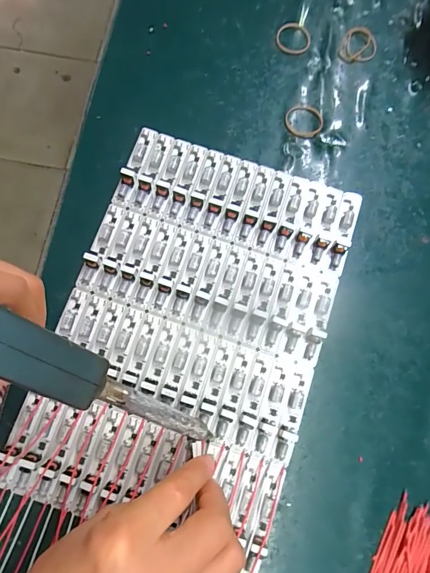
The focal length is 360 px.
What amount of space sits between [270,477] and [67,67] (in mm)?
1385

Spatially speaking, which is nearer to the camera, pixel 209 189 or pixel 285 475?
pixel 285 475

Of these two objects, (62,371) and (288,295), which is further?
(288,295)

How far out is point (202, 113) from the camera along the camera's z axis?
327 mm

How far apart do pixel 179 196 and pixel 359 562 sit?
296 millimetres

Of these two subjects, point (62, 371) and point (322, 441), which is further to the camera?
point (322, 441)

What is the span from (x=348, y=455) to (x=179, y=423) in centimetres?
13.4

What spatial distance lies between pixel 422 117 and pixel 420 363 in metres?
0.21

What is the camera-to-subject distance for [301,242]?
0.962ft

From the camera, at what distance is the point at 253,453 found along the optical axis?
0.25 metres

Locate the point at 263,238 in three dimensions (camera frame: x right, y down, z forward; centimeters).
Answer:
(3.8, -3.7, 29.3)

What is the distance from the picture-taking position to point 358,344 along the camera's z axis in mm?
279

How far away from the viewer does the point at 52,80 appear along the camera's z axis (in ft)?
4.00

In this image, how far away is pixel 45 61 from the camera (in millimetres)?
1250

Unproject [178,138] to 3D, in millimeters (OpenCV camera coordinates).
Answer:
(-32, -125, 318)

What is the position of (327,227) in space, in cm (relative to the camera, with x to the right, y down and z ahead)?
(9.0, -4.7, 30.1)

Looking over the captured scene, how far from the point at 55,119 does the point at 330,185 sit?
1.14 metres

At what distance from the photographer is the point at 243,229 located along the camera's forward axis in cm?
29.4

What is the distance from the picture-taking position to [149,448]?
248 mm

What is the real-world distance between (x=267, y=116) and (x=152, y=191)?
0.12m

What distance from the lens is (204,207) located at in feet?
0.97
